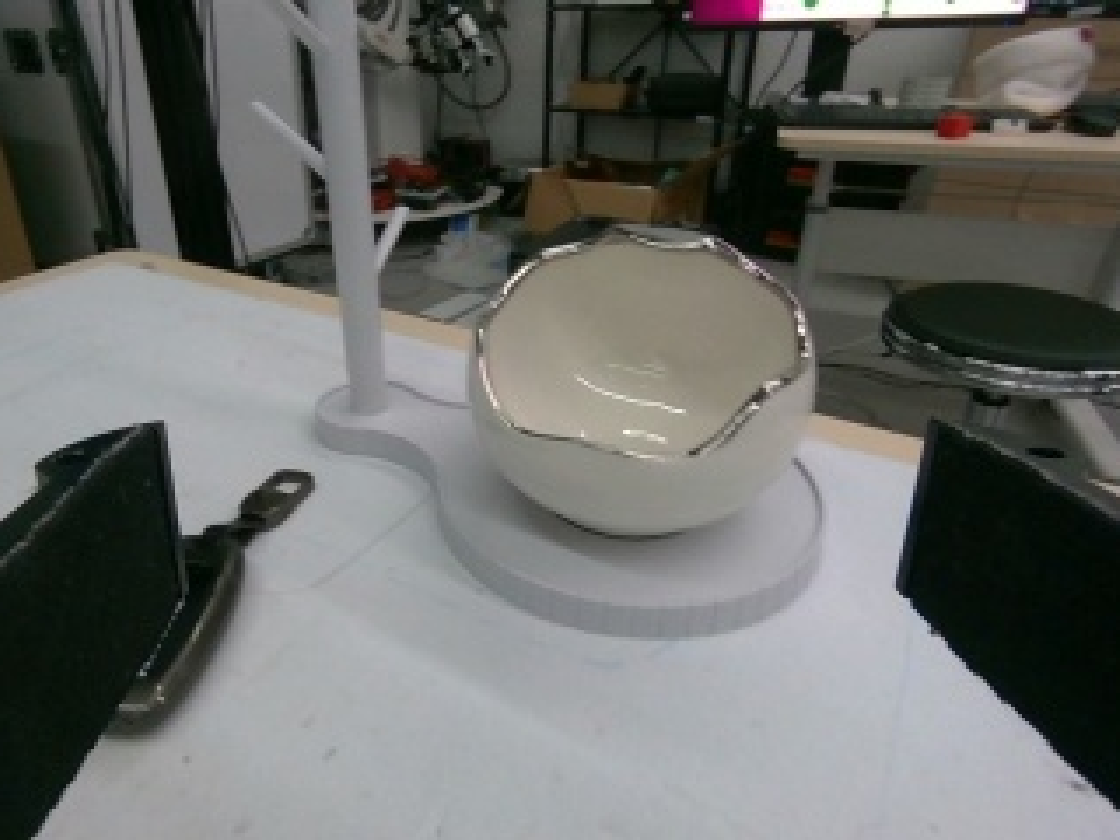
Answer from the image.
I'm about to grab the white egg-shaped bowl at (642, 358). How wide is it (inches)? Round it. 5 inches
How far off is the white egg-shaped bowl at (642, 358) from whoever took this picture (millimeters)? 350 millimeters
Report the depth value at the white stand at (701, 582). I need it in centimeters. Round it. 28 centimeters
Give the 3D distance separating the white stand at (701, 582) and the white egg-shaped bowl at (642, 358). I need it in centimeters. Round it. 11 centimeters
